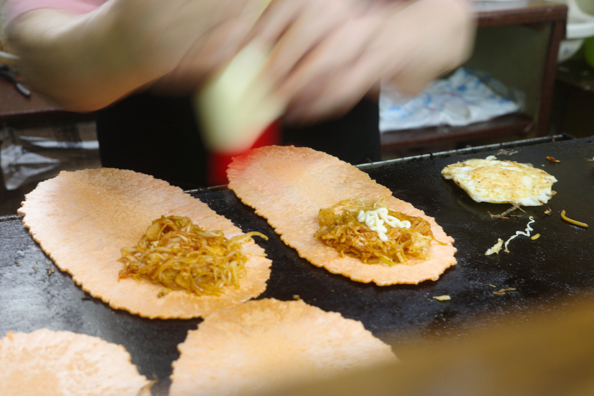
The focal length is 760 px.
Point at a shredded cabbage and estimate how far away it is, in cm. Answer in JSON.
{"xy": [186, 258], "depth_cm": 59.6}
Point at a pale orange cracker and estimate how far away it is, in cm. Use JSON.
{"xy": [120, 223], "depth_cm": 66.7}
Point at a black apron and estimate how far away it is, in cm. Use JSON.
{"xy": [184, 150], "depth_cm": 74.8}
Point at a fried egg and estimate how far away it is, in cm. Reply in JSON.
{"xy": [502, 181], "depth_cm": 72.4}
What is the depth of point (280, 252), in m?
0.640
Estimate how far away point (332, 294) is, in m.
0.593
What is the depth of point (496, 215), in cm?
69.2
